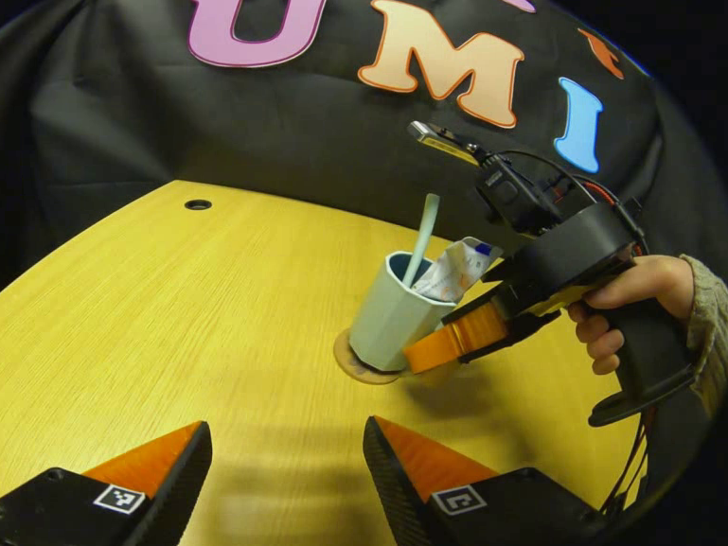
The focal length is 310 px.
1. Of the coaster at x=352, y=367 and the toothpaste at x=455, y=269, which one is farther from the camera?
the coaster
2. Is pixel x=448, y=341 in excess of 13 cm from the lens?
yes
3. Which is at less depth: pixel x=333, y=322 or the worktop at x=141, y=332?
the worktop at x=141, y=332
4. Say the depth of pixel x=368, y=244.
54.6 cm
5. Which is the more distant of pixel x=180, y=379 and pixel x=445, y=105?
pixel x=445, y=105
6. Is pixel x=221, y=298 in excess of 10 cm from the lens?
yes
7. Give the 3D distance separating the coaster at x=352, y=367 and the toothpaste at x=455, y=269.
14.3 cm
